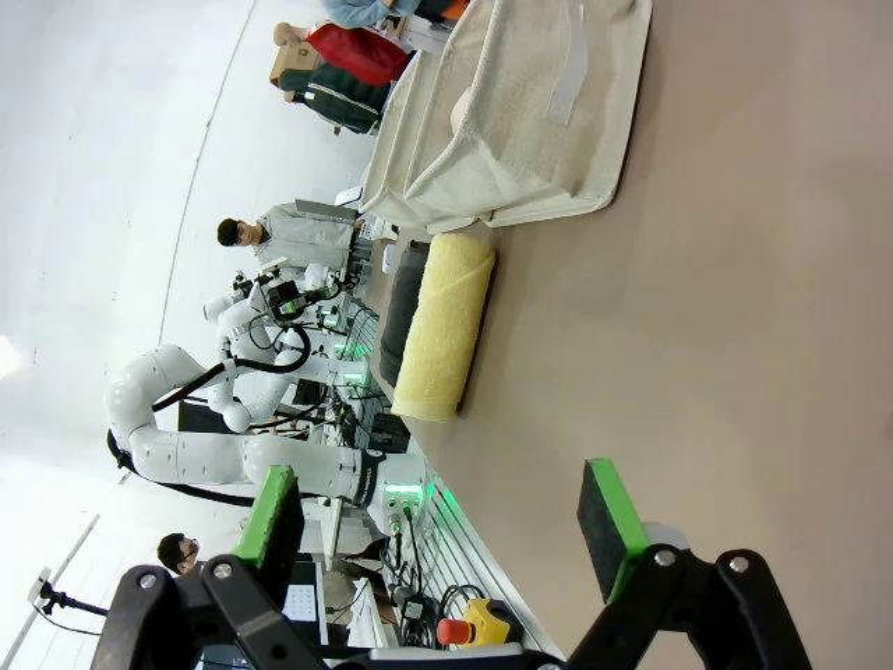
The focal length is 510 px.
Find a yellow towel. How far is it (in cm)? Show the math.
Position in the image: (441, 338)
Endpoints: (421, 420), (467, 235)
Size in pixels = sqrt((467 - 421)^2 + (420 - 235)^2) = 191 px
True size: about 21.2 cm
Distance from the camera = focal length * true size / size in pixels = 510 * 21.2 / 191 = 56.6 cm
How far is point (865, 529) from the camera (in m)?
0.144
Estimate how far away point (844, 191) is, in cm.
17.9
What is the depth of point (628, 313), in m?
0.334
